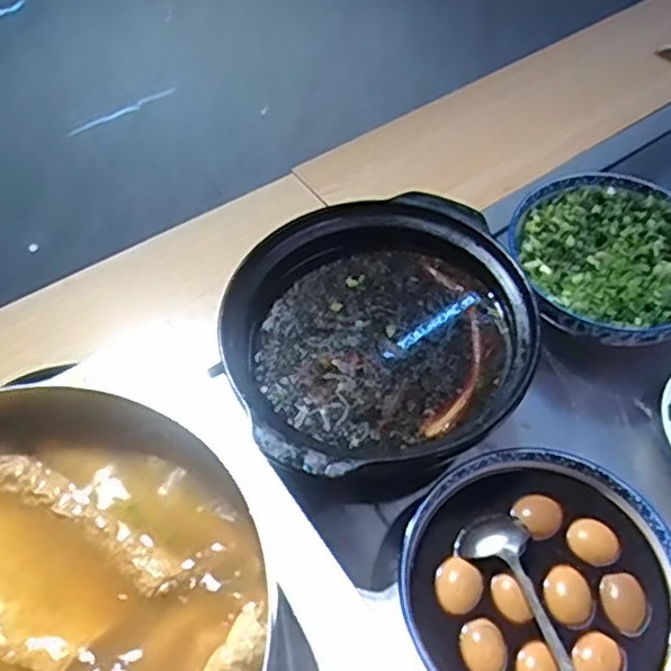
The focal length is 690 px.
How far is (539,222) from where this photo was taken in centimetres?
74.6

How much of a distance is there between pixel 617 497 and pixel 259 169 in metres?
1.811

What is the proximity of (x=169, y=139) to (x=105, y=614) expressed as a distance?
1.815 m

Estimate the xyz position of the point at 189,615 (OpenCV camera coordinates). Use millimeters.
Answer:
(-85, 164, 410)

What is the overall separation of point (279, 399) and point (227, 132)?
168.1 cm

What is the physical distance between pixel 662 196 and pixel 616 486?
1.148 feet

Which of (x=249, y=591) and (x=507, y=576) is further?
(x=507, y=576)

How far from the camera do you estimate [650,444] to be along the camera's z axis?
2.180ft

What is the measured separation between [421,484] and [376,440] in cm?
6.5

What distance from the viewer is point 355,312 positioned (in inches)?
26.72

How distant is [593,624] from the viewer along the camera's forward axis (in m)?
0.521

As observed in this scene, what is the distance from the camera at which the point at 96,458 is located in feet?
1.537

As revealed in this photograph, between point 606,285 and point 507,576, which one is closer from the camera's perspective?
point 507,576

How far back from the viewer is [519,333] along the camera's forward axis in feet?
2.062

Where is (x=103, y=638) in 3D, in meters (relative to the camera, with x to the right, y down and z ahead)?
(-0.132, 0.173, 0.404)

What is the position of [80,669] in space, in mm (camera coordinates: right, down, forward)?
(-142, 187, 397)

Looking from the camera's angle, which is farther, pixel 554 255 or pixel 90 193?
pixel 90 193

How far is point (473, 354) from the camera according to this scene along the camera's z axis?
64.6 centimetres

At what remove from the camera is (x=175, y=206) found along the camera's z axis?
73.67 inches

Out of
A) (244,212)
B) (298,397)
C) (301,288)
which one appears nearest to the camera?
(298,397)

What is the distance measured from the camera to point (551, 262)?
737 mm

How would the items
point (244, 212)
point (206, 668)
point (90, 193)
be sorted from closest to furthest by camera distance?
1. point (206, 668)
2. point (244, 212)
3. point (90, 193)

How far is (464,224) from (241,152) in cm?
160.2
